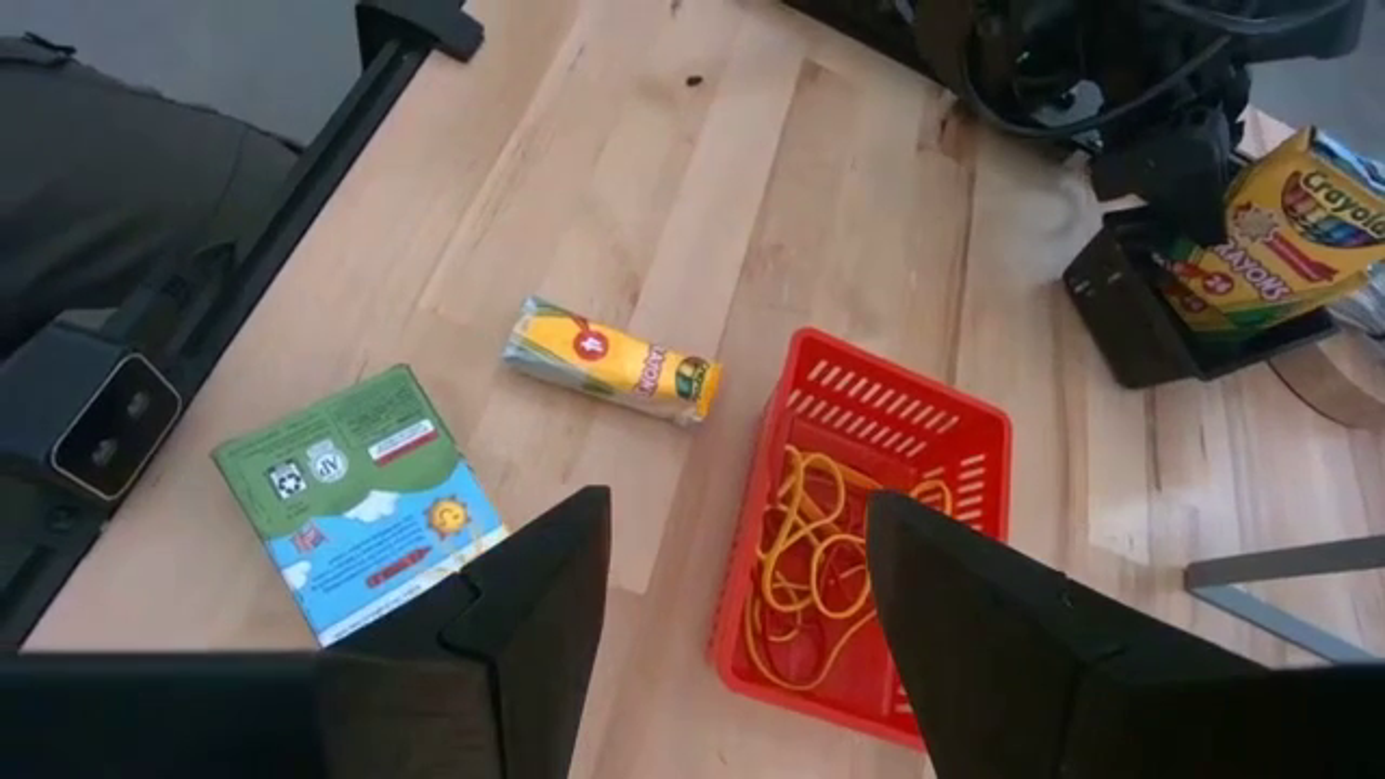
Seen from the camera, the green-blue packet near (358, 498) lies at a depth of 252 millimetres.
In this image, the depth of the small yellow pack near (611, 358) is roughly 307 millimetres.
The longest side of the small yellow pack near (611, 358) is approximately 93 millimetres.
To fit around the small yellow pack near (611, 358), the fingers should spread 31 millimetres.
